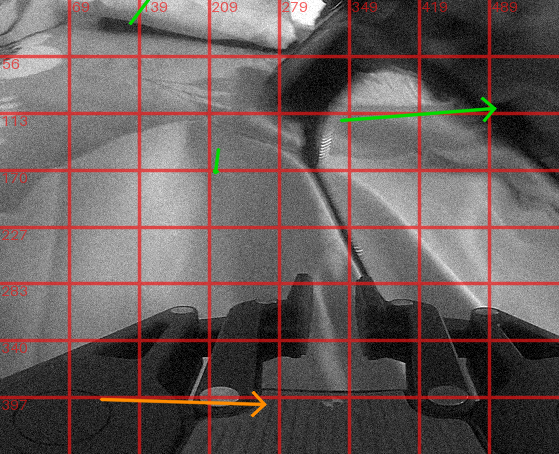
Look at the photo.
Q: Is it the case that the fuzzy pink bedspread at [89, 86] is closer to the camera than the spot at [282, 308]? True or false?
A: false
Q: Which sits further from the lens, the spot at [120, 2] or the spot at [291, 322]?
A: spot at [120, 2]
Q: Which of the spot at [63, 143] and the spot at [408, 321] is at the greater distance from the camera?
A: spot at [63, 143]
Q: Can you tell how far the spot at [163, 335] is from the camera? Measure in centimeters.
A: 8.9
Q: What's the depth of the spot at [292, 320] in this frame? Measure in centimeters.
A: 10.0
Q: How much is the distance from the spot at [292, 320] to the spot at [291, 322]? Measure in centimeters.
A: 0.1
